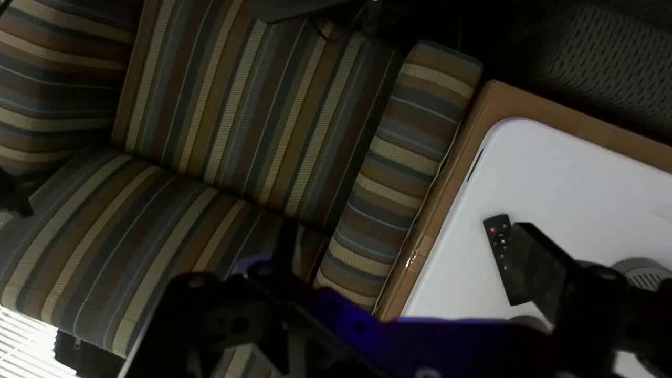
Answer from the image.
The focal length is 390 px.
distance from camera to the spot at (167, 279) (centimetres): 72
more remote of the spot at (55, 87) and the spot at (541, 170): spot at (55, 87)
Euclidean the spot at (78, 287)–the spot at (428, 286) (centimetres): 62
depth of the spot at (355, 111) (centimetres): 85
the spot at (531, 118) camera range (centimetres): 61
